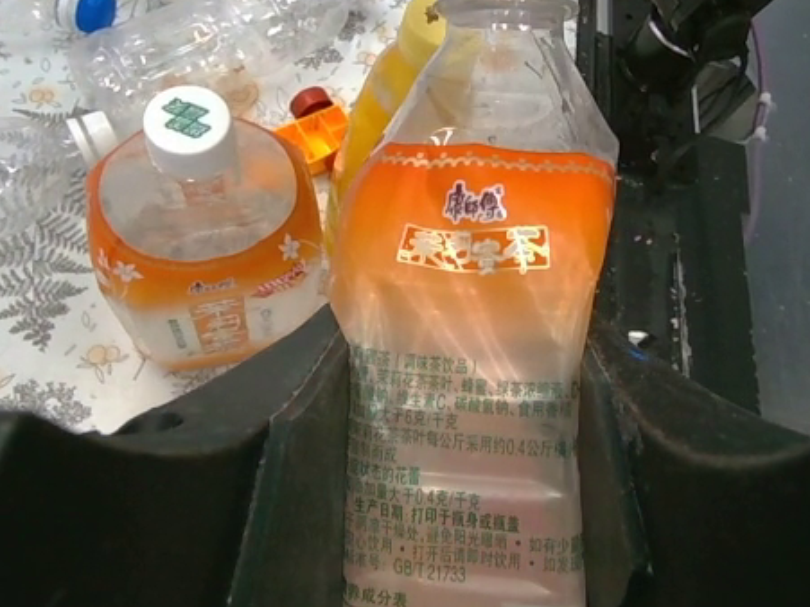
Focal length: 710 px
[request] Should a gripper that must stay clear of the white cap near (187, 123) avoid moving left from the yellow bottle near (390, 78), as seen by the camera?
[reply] Yes
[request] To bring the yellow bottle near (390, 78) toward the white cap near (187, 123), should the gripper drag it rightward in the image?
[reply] No
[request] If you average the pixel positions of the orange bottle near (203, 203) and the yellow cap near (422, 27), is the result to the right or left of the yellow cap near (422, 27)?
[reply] Left
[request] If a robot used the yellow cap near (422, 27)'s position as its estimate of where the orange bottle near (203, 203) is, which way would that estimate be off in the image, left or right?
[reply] Right
